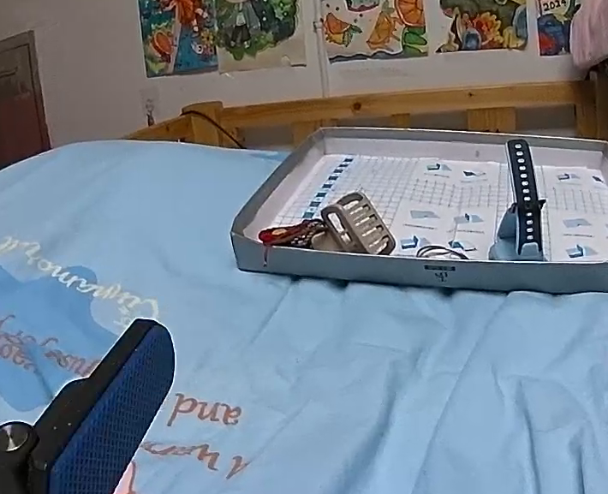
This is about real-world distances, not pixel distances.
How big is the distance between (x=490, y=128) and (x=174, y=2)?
943mm

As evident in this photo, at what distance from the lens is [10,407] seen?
29.7cm

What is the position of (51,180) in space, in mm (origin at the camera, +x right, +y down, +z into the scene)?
(-309, -70, 586)

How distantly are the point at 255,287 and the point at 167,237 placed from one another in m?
0.117

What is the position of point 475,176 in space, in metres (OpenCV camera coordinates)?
(0.188, -0.075, 0.552)

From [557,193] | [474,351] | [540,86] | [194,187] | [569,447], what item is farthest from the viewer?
[540,86]

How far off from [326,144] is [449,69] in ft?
2.446

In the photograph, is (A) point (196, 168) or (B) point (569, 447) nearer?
(B) point (569, 447)

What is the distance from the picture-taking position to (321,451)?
0.253 meters

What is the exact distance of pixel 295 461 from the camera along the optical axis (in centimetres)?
24.6

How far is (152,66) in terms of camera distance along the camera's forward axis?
1.454m

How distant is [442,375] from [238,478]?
0.141 meters

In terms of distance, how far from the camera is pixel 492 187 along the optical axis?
526 millimetres

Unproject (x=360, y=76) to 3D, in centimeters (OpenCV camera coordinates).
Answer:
(13.9, -43.6, 129.9)

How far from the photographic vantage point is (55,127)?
164.6 cm

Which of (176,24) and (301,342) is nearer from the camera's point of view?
(301,342)

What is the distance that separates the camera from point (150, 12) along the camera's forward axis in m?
1.390

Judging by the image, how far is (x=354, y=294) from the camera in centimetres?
41.5

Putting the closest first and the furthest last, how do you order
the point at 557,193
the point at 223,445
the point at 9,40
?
the point at 223,445 < the point at 557,193 < the point at 9,40

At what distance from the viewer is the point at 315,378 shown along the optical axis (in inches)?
12.90

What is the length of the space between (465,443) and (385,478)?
45 mm

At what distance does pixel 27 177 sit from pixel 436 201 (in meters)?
0.500
